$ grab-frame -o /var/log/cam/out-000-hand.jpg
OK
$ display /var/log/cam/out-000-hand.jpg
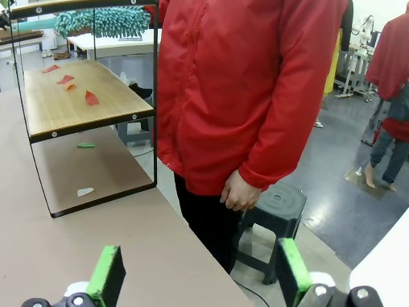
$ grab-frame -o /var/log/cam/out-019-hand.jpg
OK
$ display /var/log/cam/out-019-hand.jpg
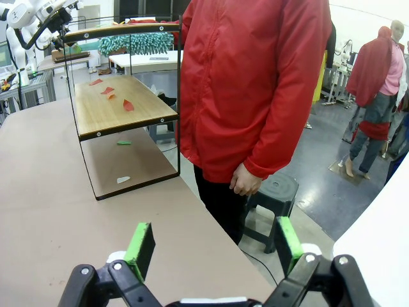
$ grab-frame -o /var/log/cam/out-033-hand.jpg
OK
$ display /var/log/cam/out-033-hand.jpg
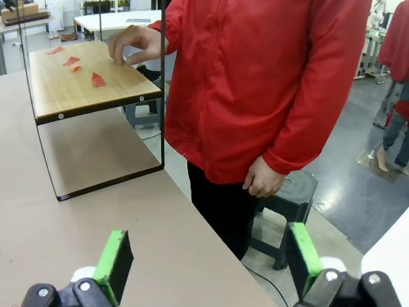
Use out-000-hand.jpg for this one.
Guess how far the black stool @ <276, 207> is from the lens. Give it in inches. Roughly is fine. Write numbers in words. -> Forty-eight inches
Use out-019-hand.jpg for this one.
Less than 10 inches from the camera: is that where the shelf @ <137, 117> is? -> No
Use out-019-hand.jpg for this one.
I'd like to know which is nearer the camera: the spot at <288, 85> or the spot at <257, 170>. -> The spot at <288, 85>
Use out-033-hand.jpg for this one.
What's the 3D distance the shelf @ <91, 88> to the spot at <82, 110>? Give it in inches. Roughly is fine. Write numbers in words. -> Three inches
